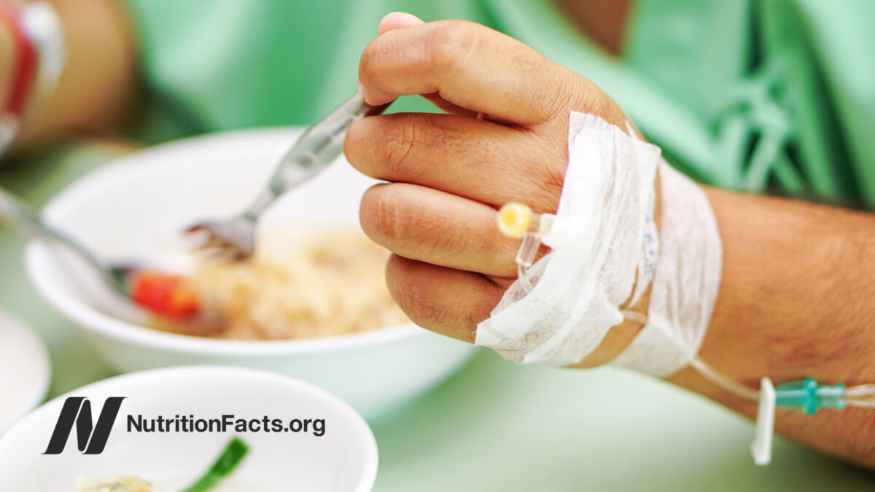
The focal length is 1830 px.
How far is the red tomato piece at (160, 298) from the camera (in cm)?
65.4
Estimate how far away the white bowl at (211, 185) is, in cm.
68.1
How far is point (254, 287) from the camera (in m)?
0.652
